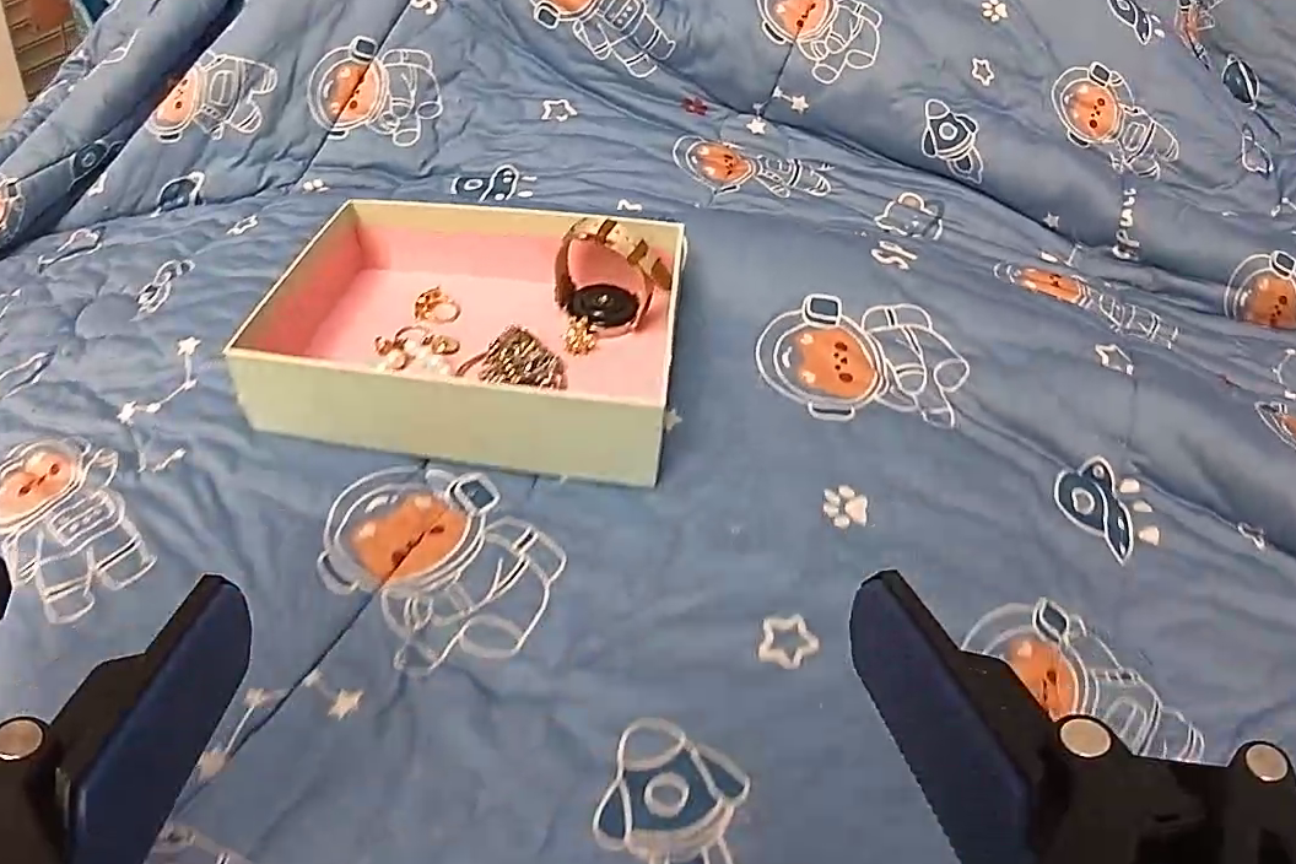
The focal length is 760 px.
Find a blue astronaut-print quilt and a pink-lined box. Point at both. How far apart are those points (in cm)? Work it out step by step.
Blue astronaut-print quilt: at (1103, 292), depth ≈ 41.0 cm
Pink-lined box: at (306, 374), depth ≈ 31.9 cm
Difference across the image ≈ 48.7 cm
Depth difference = 41.0 - 31.9 = 9.1 cm
Straight-line distance = sqrt(difference across the image^2 + depth difference^2) = sqrt(48.7^2 + 9.1^2) = 49.5 cm
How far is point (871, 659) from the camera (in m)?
0.103
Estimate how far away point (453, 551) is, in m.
0.295
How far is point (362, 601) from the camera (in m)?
0.274
